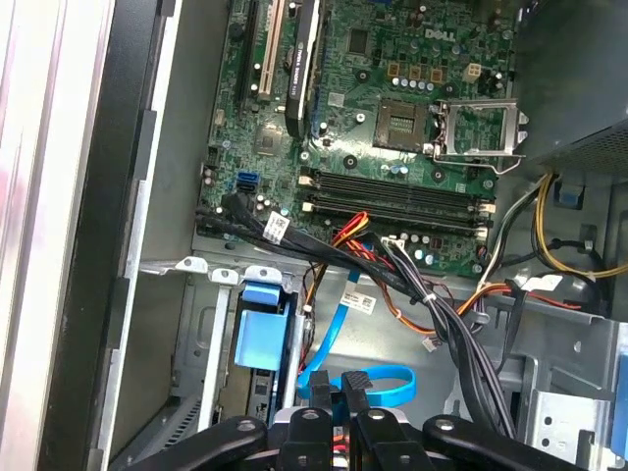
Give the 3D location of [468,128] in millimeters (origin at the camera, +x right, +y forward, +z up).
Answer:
(134, 330, 95)

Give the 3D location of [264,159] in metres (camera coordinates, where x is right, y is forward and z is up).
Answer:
(-0.040, 0.328, 0.068)

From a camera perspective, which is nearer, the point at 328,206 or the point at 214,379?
the point at 214,379

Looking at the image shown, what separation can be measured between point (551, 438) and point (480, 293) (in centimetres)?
13.5

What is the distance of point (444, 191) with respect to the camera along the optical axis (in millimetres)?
321

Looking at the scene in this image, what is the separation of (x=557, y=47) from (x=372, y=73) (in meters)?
0.137

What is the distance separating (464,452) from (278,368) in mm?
101

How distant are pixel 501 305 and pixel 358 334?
0.388ft

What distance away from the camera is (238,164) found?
326 millimetres

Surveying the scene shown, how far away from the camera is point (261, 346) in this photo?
0.184 meters

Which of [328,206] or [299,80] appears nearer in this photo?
[299,80]

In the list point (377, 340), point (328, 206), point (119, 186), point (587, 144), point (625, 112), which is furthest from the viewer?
point (377, 340)

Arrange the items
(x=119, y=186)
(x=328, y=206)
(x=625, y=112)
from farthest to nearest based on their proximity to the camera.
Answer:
(x=328, y=206) > (x=625, y=112) > (x=119, y=186)

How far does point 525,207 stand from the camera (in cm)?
32.2

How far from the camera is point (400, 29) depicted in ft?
1.095

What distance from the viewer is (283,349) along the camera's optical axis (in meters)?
0.186

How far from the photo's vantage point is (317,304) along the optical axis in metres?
0.337

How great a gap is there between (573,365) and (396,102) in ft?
0.759

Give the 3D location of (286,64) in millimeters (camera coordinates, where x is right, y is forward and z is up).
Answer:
(-21, 325, 147)

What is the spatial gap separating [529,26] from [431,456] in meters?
0.359

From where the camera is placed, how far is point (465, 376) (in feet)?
0.751

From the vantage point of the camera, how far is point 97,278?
16.7cm

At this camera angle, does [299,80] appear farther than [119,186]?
Yes
